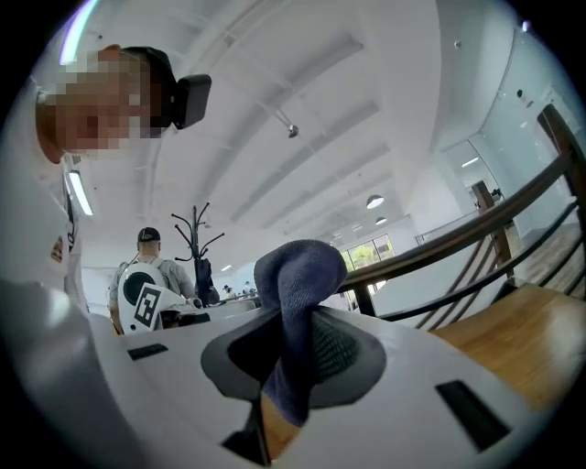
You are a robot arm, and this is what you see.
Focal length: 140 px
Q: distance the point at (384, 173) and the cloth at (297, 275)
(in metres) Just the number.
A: 6.32
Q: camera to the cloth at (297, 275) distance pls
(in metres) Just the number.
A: 0.10
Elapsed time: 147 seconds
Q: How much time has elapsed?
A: The elapsed time is 147 seconds.
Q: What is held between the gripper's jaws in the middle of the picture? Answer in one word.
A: Cloth
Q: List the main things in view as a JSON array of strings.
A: ["cloth", "gripper", "coat stand", "railing", "people", "caps", "ceiling lights"]
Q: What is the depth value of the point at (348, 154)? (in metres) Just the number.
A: 3.73
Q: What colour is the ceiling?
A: White
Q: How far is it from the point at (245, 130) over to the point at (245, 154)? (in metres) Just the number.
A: 0.59
